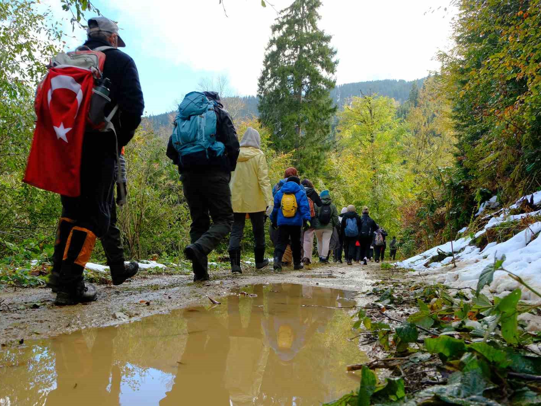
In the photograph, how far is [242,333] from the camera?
2.25 metres

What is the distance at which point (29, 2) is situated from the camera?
6987mm

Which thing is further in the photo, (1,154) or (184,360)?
(1,154)

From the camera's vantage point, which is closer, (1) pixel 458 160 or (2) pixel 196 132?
(2) pixel 196 132

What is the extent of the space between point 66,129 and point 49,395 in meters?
2.06

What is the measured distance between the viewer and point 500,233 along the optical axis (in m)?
4.65

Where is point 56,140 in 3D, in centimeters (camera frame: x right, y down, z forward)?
(-158, -46, 292)

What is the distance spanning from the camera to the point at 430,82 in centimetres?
3955

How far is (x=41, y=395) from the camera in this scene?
1371mm

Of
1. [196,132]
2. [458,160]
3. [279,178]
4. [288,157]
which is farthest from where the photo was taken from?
[288,157]

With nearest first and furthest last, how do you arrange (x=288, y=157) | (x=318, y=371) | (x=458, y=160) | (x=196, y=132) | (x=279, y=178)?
1. (x=318, y=371)
2. (x=196, y=132)
3. (x=458, y=160)
4. (x=279, y=178)
5. (x=288, y=157)

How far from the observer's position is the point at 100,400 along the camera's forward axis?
135cm

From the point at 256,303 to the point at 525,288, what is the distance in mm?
1901

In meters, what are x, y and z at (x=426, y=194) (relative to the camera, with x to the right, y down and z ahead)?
(4.47, -0.26, 11.00)

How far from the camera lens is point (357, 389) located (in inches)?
53.4

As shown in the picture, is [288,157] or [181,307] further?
[288,157]

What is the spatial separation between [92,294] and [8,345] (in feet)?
4.00

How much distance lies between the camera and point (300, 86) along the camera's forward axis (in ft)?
97.9

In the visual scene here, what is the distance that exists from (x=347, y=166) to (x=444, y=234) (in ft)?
68.2

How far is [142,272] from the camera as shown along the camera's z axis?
5936 mm

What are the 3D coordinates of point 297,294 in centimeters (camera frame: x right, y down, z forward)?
(26, 88, 371)

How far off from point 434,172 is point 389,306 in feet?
29.1

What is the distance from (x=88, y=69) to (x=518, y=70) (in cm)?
770
